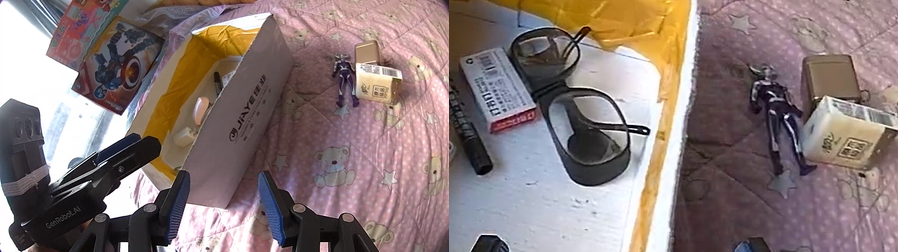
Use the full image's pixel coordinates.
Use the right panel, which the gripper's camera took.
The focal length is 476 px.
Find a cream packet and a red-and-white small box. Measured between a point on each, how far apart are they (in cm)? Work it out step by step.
Cream packet: at (849, 140), depth ≈ 35.5 cm
Red-and-white small box: at (498, 94), depth ≈ 33.8 cm
Offset in the image plane ≈ 27.7 cm
Depth offset = 35.5 - 33.8 = 1.7 cm
Distance = √(offset in the image plane² + depth offset²) = √(27.7² + 1.7²) = 27.8 cm
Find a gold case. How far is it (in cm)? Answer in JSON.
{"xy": [830, 78], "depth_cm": 37.7}
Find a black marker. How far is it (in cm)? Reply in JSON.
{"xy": [456, 105], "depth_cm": 32.6}
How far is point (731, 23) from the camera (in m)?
0.470
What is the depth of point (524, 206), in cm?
30.5
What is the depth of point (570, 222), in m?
0.305
